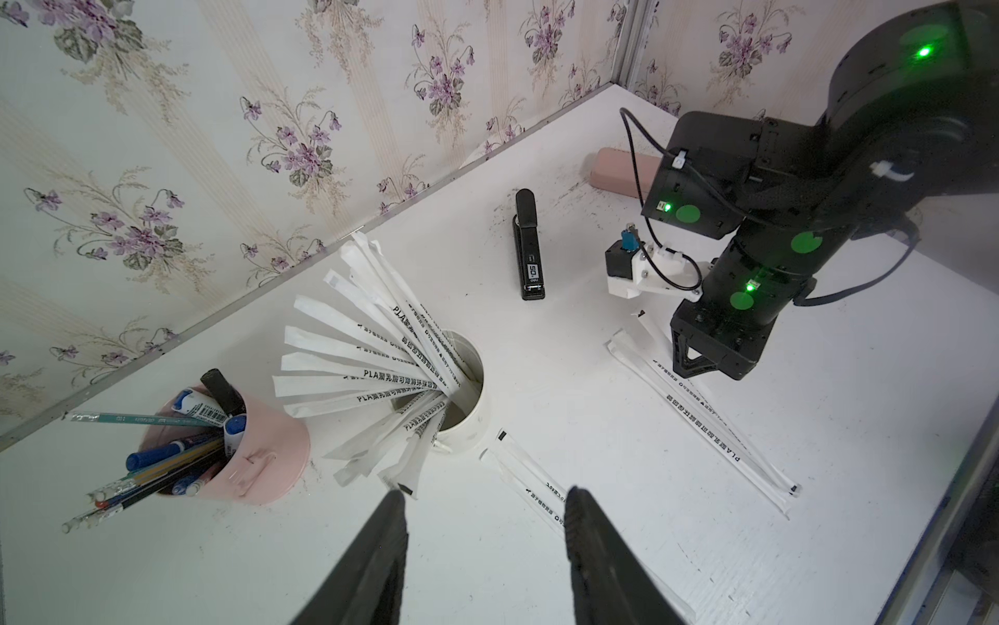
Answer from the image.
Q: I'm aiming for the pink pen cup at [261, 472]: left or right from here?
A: left
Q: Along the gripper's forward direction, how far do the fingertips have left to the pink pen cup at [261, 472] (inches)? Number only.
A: 6.6
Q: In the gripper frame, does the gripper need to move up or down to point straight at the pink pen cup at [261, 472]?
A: down
